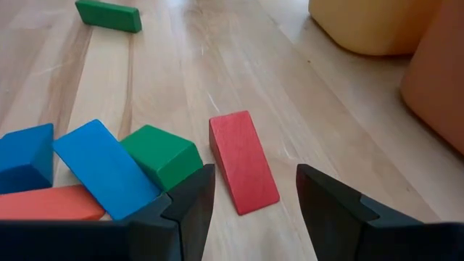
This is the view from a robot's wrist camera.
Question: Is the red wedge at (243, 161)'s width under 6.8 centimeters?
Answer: yes

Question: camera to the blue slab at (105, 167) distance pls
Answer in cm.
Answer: 14.0 centimeters

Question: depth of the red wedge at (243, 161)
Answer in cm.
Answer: 15.2 centimeters

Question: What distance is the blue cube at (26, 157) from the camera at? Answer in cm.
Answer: 13.5 centimeters

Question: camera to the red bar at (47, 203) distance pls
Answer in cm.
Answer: 12.1 centimeters

